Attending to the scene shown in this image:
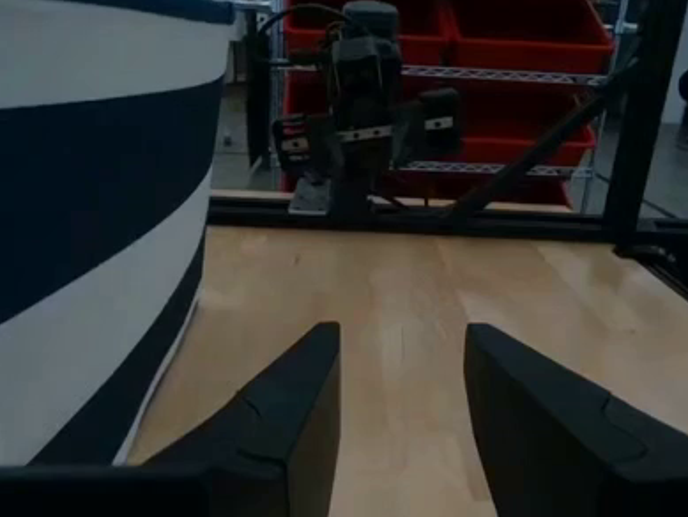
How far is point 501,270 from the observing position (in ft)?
2.125

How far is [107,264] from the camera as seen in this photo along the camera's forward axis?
0.252 m

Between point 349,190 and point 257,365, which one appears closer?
point 257,365

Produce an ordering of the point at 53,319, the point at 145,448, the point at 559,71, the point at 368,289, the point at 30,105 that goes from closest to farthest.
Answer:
the point at 30,105 → the point at 53,319 → the point at 145,448 → the point at 368,289 → the point at 559,71

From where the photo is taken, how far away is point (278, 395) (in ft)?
0.246

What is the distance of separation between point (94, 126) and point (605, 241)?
716 mm

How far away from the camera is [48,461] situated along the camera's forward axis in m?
0.228

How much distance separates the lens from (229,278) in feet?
1.934

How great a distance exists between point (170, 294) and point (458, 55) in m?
1.907

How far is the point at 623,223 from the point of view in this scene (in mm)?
760

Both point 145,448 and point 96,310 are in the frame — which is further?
point 145,448

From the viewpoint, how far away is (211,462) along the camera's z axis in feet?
0.193

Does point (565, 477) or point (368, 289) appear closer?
point (565, 477)

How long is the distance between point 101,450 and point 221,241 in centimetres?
42.8

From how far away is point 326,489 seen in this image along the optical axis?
0.282ft

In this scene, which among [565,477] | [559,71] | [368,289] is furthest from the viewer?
[559,71]

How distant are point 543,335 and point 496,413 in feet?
1.456

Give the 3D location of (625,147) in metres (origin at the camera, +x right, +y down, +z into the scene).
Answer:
(0.364, -0.143, 0.727)

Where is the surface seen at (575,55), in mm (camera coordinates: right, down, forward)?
(818, -715, 1983)

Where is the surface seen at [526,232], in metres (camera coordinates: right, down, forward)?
(0.246, -0.035, 0.765)

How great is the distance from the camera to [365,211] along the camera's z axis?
755mm

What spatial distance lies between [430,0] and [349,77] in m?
1.641

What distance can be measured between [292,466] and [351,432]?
0.318 metres
